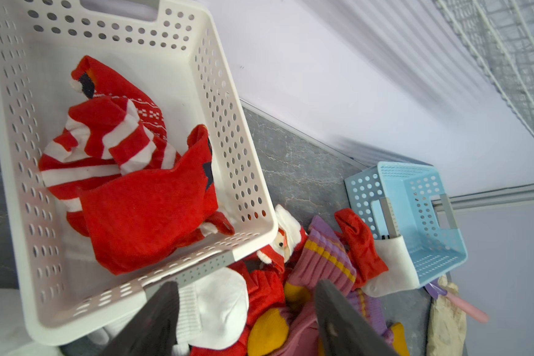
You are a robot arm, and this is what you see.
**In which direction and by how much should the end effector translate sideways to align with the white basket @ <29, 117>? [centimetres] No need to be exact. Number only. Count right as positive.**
-20

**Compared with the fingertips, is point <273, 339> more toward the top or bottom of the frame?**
bottom

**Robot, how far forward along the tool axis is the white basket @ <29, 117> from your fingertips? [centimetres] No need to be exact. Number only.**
13

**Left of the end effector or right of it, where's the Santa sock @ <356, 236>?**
right

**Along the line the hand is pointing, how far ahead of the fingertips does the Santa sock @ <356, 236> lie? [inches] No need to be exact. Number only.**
8

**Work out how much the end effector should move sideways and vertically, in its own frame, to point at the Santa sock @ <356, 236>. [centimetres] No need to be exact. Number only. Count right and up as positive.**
19, -15

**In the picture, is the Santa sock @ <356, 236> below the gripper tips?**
no

